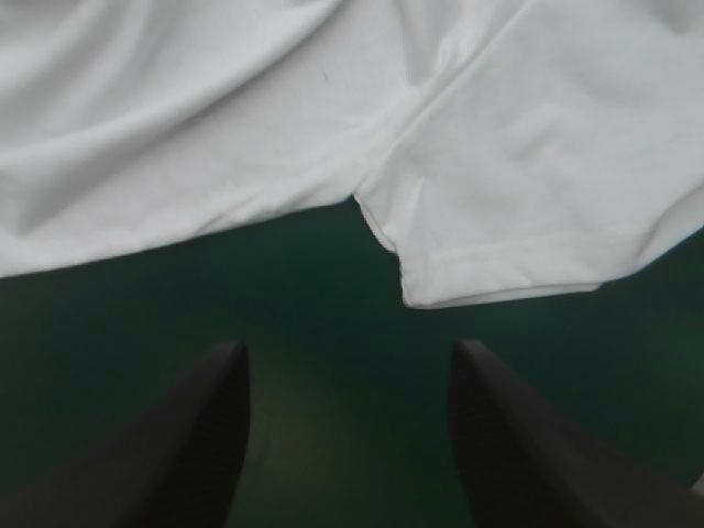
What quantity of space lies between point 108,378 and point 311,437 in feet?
0.331

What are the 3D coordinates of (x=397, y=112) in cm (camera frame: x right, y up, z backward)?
(2.2, 5.6, -24.3)

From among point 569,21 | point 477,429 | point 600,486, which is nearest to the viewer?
point 600,486

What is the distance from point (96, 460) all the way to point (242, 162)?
7.34 inches

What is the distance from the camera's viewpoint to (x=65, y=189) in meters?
0.252

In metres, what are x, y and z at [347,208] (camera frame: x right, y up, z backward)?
(0.000, 0.013, -0.249)

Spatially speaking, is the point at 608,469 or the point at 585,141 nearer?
the point at 608,469

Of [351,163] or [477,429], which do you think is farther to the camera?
[351,163]

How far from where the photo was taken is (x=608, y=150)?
0.793 ft

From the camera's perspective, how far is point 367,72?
0.242 meters

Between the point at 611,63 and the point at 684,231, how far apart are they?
0.081 m

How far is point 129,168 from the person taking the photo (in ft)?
0.819

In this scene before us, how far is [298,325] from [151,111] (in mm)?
119

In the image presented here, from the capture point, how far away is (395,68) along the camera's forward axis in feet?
0.793

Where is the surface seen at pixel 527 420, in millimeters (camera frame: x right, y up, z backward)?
(28, -28, -84)

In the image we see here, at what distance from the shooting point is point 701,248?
245 millimetres

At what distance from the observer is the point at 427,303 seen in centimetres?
25.1

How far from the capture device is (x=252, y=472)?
0.264m

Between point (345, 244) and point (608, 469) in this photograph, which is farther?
point (345, 244)

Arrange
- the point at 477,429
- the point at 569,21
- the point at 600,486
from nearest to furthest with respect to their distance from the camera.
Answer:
the point at 600,486 → the point at 477,429 → the point at 569,21

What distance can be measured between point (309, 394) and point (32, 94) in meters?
0.187

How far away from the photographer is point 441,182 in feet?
0.806

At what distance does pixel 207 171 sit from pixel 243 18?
0.070 meters
